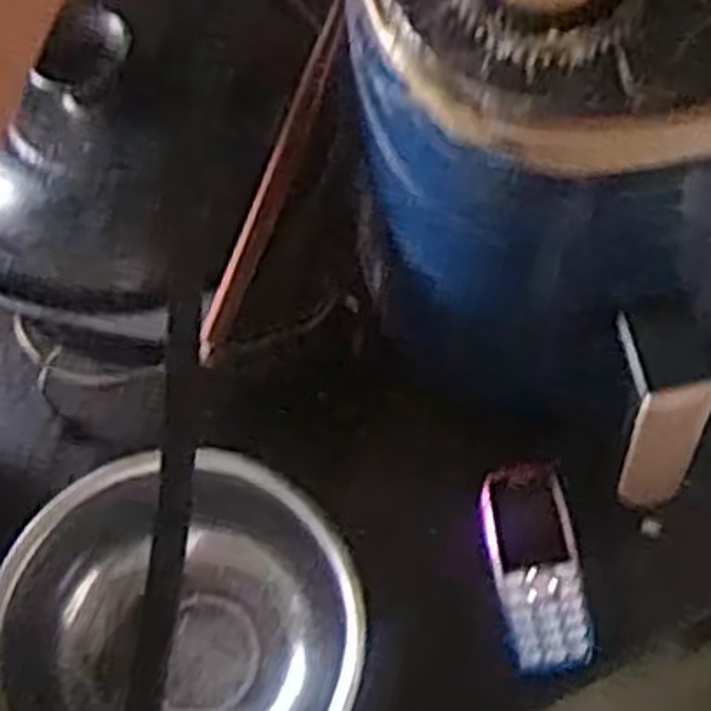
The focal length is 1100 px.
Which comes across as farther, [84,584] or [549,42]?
[84,584]

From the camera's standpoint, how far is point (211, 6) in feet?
2.201

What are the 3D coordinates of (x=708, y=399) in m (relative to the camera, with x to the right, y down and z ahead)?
(0.159, 0.020, 0.488)

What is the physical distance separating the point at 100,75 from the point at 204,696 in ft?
1.055

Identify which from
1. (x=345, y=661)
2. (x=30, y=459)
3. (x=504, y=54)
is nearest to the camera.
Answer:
(x=504, y=54)

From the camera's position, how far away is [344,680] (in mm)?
529

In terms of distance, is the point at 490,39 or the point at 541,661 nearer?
the point at 490,39

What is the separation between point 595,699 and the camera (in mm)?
1242

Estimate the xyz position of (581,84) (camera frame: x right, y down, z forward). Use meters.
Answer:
(0.081, -0.097, 0.388)

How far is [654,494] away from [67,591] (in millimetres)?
309

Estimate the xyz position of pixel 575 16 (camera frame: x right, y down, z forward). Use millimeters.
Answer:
(79, -122, 391)

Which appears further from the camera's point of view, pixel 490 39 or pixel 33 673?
pixel 33 673

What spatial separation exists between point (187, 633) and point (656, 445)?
0.269 metres

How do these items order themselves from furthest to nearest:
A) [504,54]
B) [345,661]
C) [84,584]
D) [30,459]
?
[30,459]
[84,584]
[345,661]
[504,54]

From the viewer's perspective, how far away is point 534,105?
0.389 meters

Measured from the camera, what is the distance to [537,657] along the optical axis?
22.13 inches

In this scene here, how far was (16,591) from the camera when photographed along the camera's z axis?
560 millimetres

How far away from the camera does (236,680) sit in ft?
1.924

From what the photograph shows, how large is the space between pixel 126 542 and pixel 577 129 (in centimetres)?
34.3

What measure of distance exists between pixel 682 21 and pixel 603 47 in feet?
0.097

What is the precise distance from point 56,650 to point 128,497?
86 millimetres

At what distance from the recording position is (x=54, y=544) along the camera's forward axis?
1.875 feet

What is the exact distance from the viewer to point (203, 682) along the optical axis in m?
0.589
